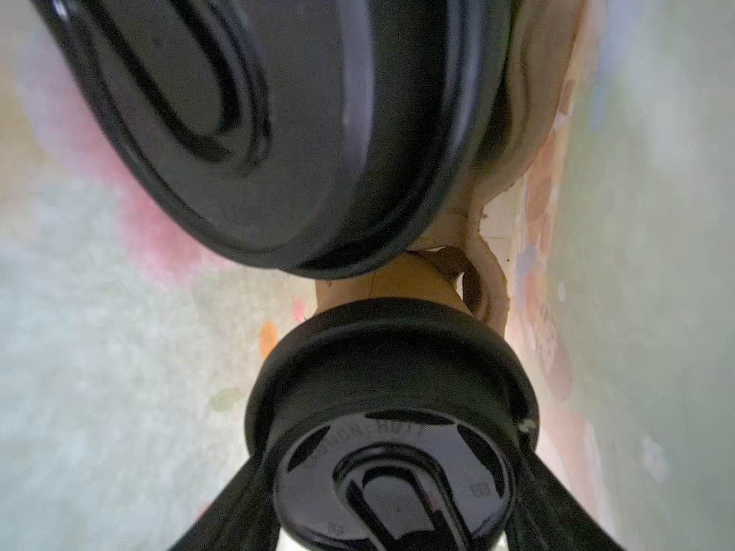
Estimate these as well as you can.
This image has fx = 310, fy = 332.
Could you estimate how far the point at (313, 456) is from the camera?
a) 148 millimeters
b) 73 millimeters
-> b) 73 millimeters
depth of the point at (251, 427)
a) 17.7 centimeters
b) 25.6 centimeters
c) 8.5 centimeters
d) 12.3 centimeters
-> c) 8.5 centimeters
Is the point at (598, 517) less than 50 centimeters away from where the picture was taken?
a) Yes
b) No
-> a) Yes
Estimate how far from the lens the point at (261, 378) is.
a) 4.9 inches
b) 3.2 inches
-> b) 3.2 inches
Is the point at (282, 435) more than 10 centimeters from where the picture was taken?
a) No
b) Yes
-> a) No
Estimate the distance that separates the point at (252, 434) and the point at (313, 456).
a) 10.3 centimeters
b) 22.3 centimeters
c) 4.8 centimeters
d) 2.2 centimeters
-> d) 2.2 centimeters
